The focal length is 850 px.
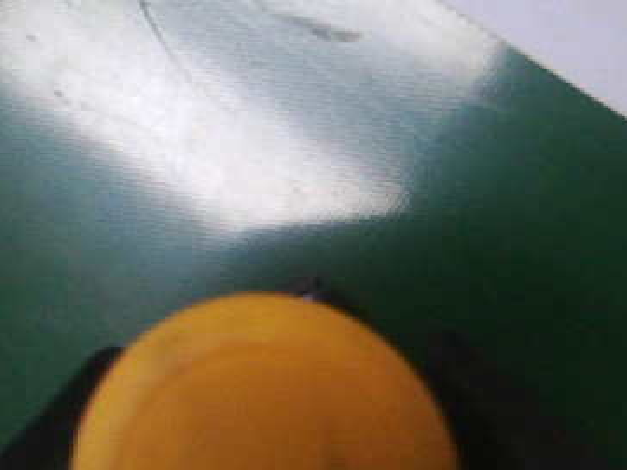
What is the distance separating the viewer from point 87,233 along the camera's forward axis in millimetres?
157

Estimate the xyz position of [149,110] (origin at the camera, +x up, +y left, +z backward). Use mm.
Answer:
(23, 31, -158)

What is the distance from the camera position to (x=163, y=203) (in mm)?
157

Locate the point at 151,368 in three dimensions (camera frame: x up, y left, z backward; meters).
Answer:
(-0.014, 0.017, -0.088)

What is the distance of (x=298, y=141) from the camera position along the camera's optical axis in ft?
0.515

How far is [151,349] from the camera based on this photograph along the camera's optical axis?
9.0 centimetres

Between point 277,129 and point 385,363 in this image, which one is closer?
point 385,363

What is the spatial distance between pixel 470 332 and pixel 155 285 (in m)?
0.057

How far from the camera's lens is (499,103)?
0.156 metres

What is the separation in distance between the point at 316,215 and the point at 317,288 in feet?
0.043

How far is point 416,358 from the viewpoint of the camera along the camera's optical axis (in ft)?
0.508

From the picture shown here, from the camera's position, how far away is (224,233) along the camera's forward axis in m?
0.157

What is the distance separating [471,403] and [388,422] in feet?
0.041

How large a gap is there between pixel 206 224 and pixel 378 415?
7.7 centimetres

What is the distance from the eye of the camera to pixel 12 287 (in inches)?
6.19

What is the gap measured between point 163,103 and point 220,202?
22 mm

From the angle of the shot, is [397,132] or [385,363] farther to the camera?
[397,132]

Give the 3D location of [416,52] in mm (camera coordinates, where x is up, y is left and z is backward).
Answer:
(34, -19, -157)

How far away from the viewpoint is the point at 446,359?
0.106 metres

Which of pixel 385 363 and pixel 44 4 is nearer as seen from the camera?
pixel 385 363
